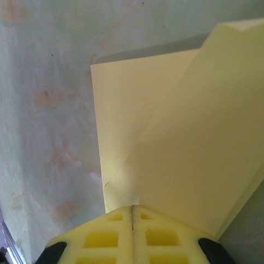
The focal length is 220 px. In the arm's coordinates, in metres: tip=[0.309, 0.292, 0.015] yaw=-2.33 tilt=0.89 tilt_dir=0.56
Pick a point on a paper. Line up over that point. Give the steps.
Paper: at (198, 138)
Where the gripper would land: (138, 212)
Error right in the picture ≈ 0.029 m
Error up in the picture ≈ 0.040 m
Picture right, in the arm's axes = (cos(yaw), sin(yaw)) = (cos(-2.33), sin(-2.33)) = (-0.688, -0.725)
Picture up, in the arm's axes = (-sin(yaw), cos(yaw)) = (0.725, -0.688)
Move = error right * picture right + error up * picture up = 0.029 * (-0.688, -0.725) + 0.040 * (0.725, -0.688) = (0.009, -0.049) m
New position = tip + move = (0.309, 0.292) + (0.009, -0.049) = (0.318, 0.243) m
Length of the move = sqrt(0.009^2 + (-0.049)^2) = 0.050 m
Lined up already (within 0.02 m)? 0.050 >= 0.02, so no
